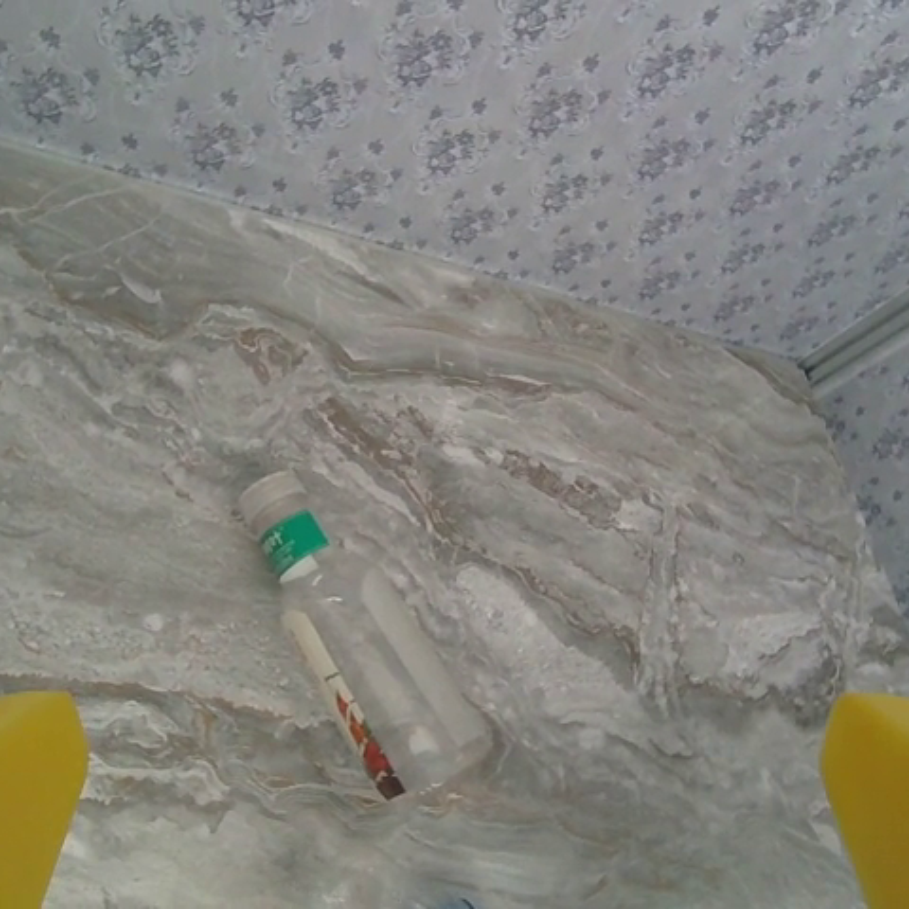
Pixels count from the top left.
**Determine how far the end effector tips are from the bottle located at (417,733).**
~33.1 cm

